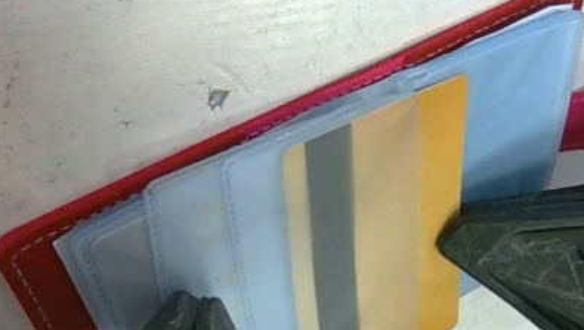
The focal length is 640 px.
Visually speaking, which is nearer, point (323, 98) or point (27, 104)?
point (27, 104)

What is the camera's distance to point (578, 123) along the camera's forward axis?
20.4 cm

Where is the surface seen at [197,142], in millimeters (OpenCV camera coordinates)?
(-20, -5, 137)

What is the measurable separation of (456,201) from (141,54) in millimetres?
102

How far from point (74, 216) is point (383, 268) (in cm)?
9.1

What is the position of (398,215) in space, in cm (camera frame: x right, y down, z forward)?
(2.8, 1.4, 17.4)

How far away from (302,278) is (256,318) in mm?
16

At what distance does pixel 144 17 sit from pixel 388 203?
0.08 meters

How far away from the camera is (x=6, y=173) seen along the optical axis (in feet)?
0.38

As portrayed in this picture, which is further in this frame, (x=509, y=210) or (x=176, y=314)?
(x=509, y=210)

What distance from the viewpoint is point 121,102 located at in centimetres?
12.2

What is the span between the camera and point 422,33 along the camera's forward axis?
15.9 cm

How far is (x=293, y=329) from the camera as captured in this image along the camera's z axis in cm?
17.4

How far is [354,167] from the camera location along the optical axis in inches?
6.22

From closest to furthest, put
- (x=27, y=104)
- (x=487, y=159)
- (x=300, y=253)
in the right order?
(x=27, y=104) < (x=300, y=253) < (x=487, y=159)

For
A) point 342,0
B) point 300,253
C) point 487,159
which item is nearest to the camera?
point 342,0

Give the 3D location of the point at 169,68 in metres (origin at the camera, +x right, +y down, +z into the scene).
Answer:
(-0.024, -0.018, 0.124)

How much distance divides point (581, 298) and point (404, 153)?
2.58 inches

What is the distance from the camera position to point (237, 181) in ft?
0.47

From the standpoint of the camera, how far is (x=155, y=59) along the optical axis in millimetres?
122

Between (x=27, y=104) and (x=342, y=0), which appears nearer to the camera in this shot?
(x=27, y=104)

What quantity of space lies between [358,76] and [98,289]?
76mm

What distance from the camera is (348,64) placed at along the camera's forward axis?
0.15 meters
